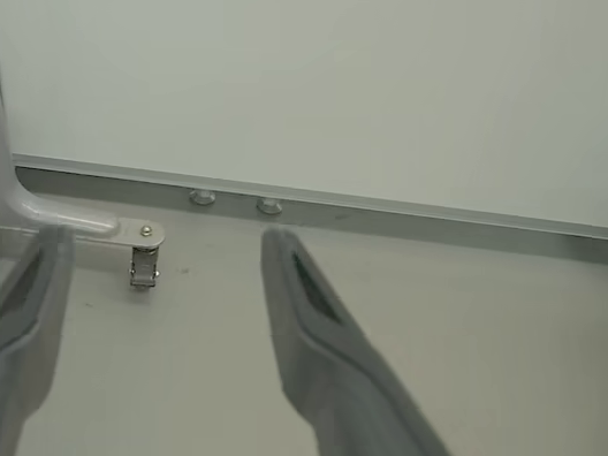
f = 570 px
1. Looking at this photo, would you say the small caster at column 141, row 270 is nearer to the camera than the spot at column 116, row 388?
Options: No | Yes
No
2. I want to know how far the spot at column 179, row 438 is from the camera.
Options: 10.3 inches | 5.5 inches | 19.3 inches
19.3 inches
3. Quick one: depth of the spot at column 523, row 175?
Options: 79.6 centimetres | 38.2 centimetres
79.6 centimetres
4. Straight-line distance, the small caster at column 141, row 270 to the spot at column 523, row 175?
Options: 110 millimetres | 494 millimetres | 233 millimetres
494 millimetres
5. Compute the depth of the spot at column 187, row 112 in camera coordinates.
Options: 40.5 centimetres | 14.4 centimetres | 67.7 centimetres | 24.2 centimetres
67.7 centimetres
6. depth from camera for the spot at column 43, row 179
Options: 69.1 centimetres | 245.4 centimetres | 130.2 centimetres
69.1 centimetres
